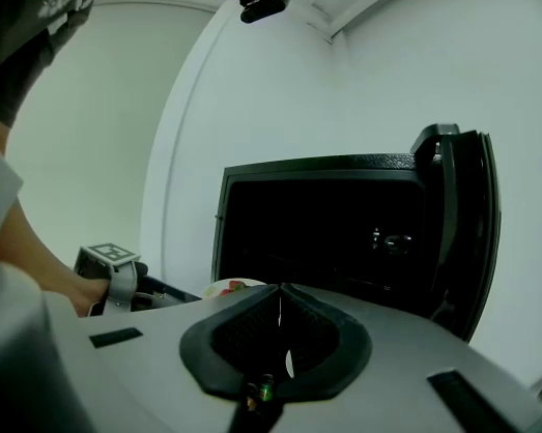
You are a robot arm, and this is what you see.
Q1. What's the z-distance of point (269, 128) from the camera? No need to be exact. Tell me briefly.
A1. 81 cm.

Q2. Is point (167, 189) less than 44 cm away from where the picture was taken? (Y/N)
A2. N.

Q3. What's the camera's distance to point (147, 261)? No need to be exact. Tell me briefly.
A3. Somewhere near 64 cm.

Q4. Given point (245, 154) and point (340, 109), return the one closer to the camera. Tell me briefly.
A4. Point (245, 154), it seems.

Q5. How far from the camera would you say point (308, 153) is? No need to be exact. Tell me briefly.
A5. About 91 cm.

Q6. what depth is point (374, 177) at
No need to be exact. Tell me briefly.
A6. Depth: 15 cm.

